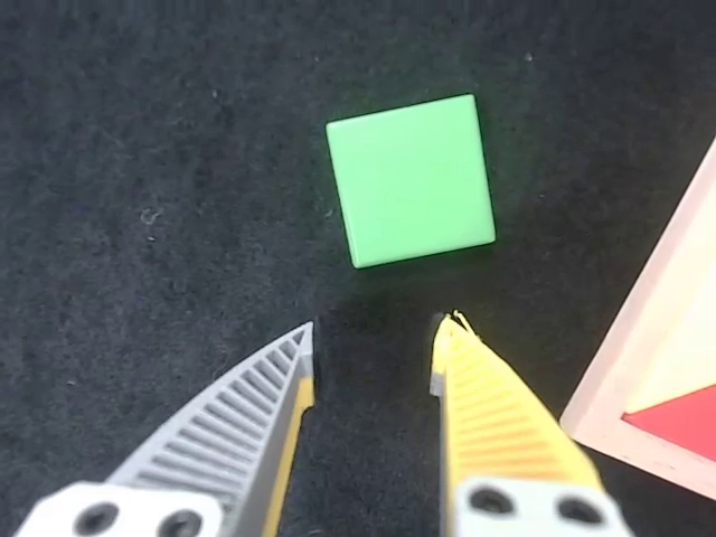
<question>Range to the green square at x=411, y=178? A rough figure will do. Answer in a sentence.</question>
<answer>From the lens, the green square at x=411, y=178 is about 0.12 metres away.</answer>
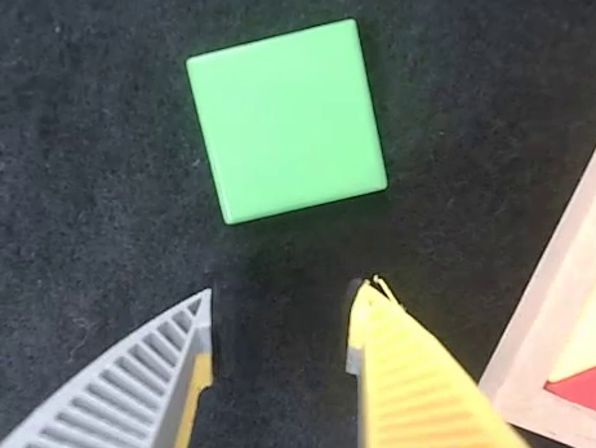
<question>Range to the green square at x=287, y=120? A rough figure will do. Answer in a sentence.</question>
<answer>From the lens, the green square at x=287, y=120 is about 0.12 metres away.</answer>
